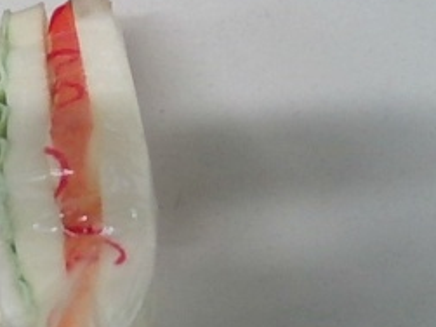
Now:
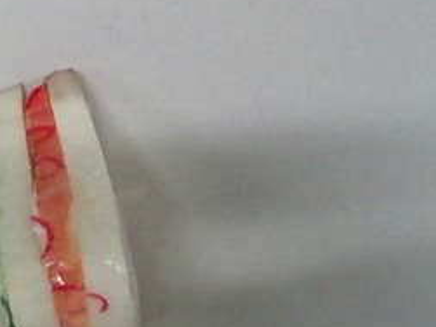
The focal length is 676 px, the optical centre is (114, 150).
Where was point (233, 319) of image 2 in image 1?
[247, 213]
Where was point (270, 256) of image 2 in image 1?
[286, 153]
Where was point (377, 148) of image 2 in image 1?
[400, 53]
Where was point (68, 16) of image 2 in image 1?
out of view
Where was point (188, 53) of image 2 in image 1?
out of view
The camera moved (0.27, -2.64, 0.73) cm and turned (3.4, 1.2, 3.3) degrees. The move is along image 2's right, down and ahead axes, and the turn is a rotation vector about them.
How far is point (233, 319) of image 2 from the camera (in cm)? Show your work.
Same point in image 1: (247, 213)
Lens distortion: small
Corrected for the turn = (247, 213) rotated by (-3.4, -1.2, -3.3) degrees = (238, 246)
Parallax in y = 246 − 319 = -73 px
Pixels from centre = 246 − 150 = 96 px
Depth = (focal length × move down − pixels from centre × move ahead) / parallax = (676 × (-2.64) − 96 × 0.73) / (-73) = (-1784.64 − 70.08) / (-73) = -1854.72 / (-73) = 25.4 cm
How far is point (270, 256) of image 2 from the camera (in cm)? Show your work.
Same point in image 1: (286, 153)
Lens distortion: small
Corrected for the turn = (286, 153) rotated by (-3.4, -1.2, -3.3) degrees = (272, 184)
Parallax in y = 184 − 256 = -72 px
Pixels from centre = 184 − 150 = 34 px
Depth = (focal length × move down − pixels from centre × move ahead) / parallax = (676 × (-2.64) − 34 × 0.73) / (-72) = (-1784.64 − 24.82) / (-72) = -1809.46 / (-72) = 25.1 cm
